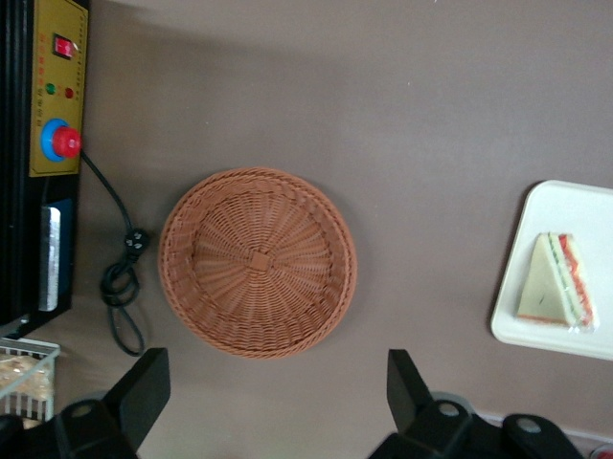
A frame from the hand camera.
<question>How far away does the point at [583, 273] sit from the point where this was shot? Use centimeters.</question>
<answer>53 centimeters</answer>
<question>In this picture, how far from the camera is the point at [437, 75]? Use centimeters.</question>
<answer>53 centimeters</answer>
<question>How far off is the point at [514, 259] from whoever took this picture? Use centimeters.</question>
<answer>58 centimeters</answer>
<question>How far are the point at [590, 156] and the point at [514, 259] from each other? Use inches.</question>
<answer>7 inches</answer>
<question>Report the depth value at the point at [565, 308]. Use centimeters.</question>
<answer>50 centimeters</answer>
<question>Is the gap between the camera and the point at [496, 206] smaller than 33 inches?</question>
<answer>Yes</answer>
